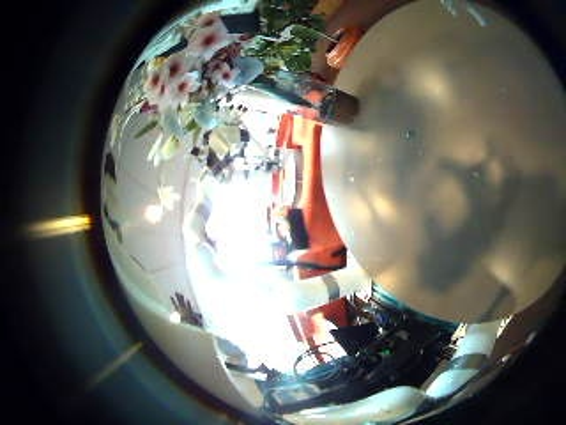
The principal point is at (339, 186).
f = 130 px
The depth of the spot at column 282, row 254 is 11.3 ft.
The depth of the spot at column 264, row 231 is 12.9 ft.
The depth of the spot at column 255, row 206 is 13.3 ft.
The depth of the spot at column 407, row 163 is 0.8 ft.
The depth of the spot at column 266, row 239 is 12.8 ft.
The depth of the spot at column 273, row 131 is 15.2 ft.
